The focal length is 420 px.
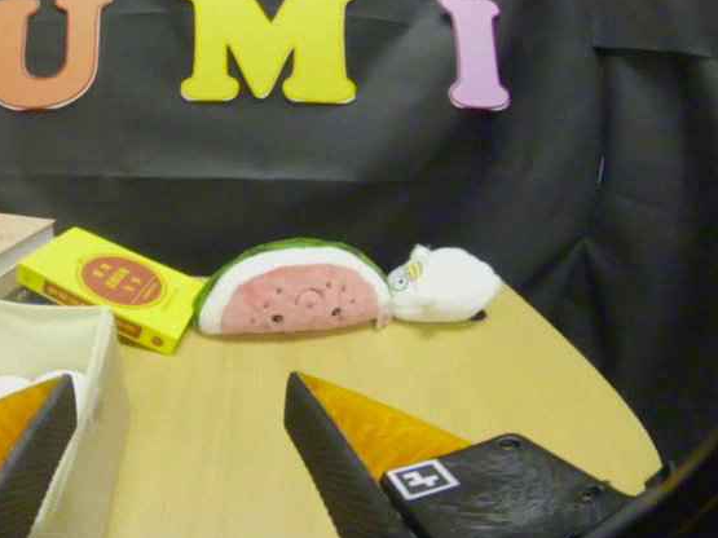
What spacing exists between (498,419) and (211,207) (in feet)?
2.251

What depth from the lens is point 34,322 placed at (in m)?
0.304

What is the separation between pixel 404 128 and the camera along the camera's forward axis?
2.707 ft

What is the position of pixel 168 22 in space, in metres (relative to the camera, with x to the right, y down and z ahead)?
(-0.325, -0.542, 0.601)

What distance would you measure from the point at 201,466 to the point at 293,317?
0.280 metres

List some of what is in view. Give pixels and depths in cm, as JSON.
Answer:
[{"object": "watermelon plush", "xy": [293, 290], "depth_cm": 56.8}, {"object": "table", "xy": [233, 464], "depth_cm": 35.9}, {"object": "small white plush", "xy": [443, 282], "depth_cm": 64.6}, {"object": "yellow book", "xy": [118, 286], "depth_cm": 50.9}, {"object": "box", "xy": [76, 345], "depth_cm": 33.2}]

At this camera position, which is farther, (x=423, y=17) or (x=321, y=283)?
(x=423, y=17)

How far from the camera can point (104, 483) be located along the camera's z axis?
24.5 centimetres

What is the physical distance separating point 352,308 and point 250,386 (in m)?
0.199

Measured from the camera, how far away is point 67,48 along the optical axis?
55.5 centimetres

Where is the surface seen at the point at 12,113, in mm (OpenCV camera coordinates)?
(-688, -359, 572)

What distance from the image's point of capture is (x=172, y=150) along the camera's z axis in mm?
720

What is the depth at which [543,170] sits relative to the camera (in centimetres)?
95.5

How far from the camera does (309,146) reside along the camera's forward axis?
79.5 centimetres

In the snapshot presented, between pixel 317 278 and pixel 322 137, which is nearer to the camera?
pixel 317 278

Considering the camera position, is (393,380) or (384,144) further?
(384,144)

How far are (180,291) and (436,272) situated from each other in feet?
1.285

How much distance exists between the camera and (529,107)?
87.9cm
